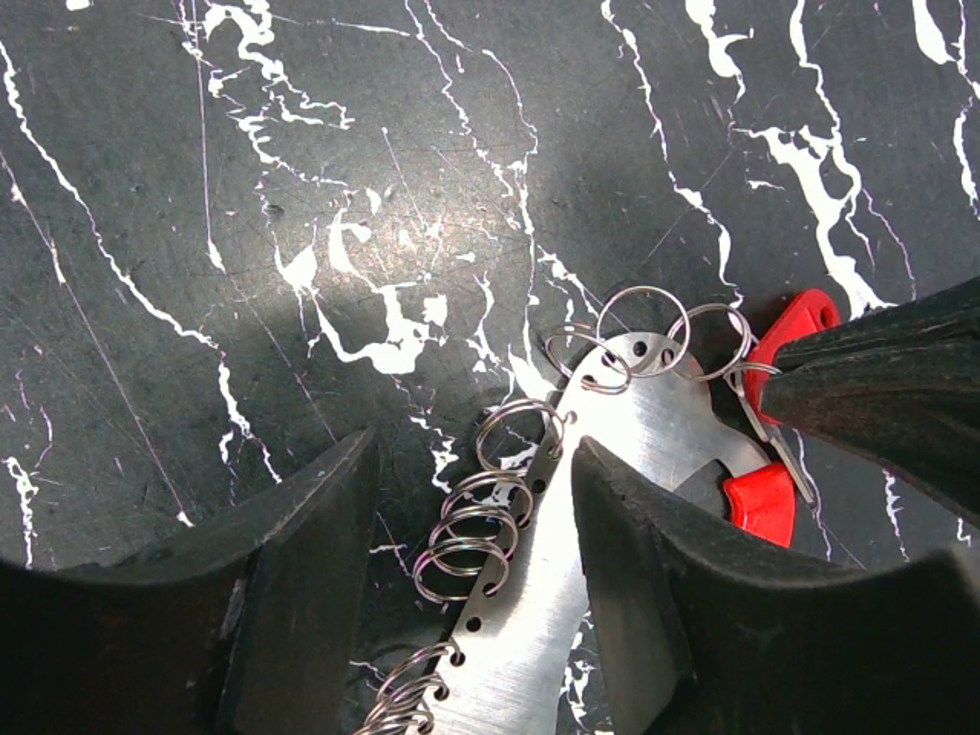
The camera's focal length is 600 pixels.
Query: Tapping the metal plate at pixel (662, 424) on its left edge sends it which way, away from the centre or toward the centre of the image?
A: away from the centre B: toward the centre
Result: A: away from the centre
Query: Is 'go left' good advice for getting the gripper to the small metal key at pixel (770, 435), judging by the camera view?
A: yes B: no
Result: B: no
